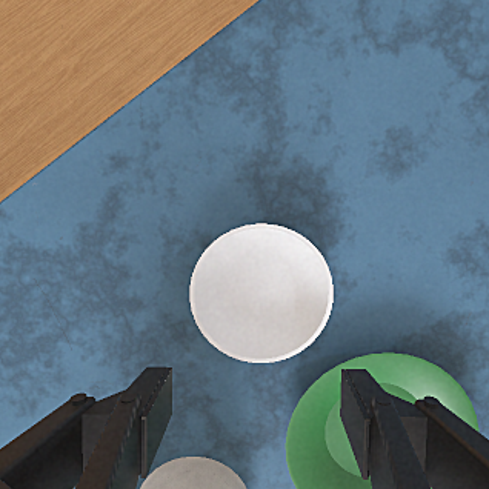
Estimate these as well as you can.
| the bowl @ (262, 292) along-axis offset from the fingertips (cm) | 12.2 |
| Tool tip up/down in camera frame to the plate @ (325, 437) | down |
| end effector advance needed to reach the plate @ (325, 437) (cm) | 12.9 |
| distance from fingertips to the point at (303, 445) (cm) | 16.4 |
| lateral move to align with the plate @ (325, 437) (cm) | right: 5.1 |
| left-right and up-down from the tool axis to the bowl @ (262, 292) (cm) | right: 0.3 / up: 0.5 |
